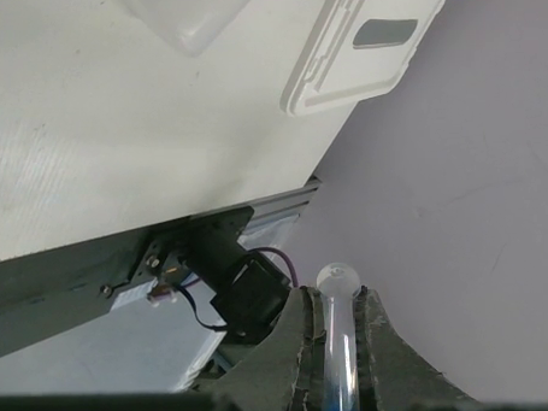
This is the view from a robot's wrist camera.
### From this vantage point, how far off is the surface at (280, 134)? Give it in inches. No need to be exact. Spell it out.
Twenty-five inches

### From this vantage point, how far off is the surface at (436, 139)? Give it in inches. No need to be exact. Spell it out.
Thirty-one inches

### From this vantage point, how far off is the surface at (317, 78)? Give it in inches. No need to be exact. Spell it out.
Twenty-two inches

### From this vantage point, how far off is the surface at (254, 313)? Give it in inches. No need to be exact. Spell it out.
Twenty-three inches

